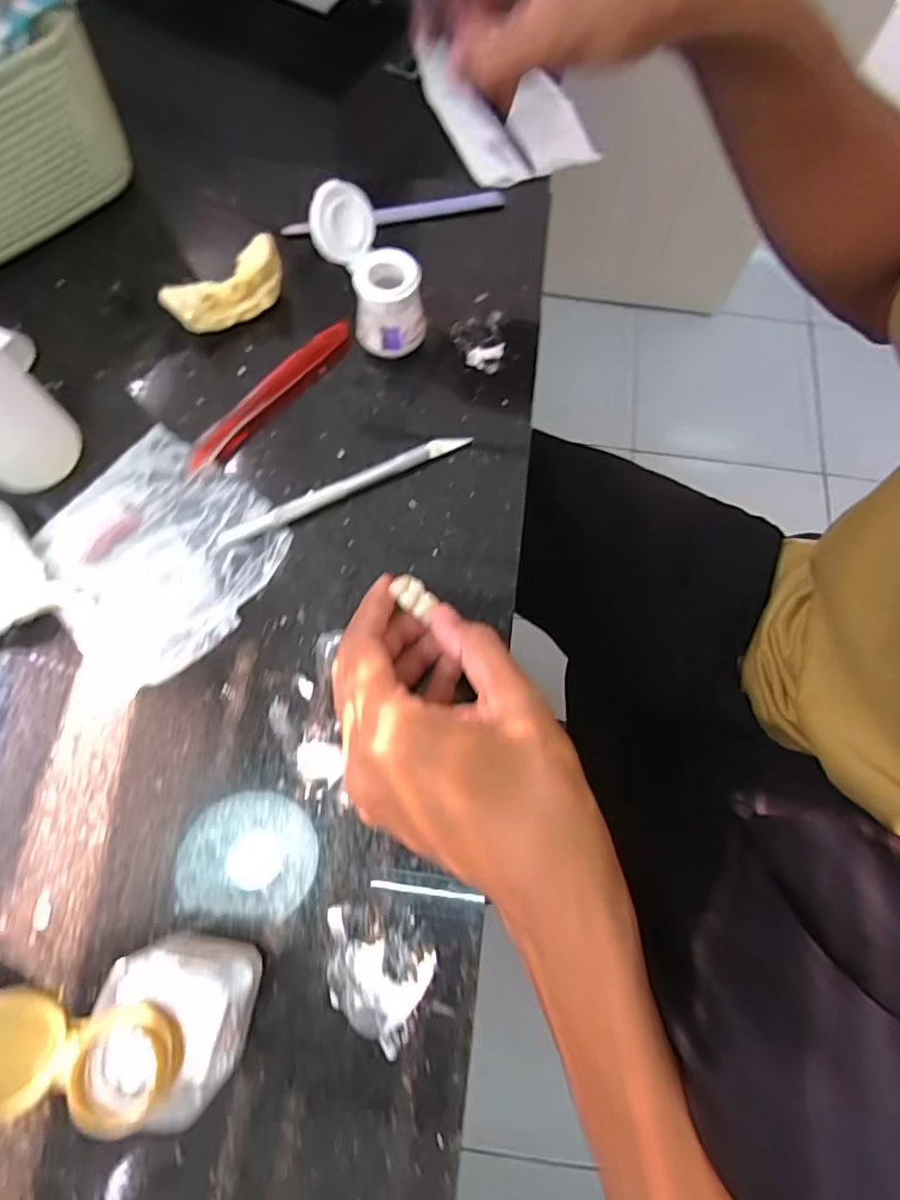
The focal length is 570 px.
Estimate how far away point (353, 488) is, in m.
0.296
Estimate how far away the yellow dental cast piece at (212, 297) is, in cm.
32.3
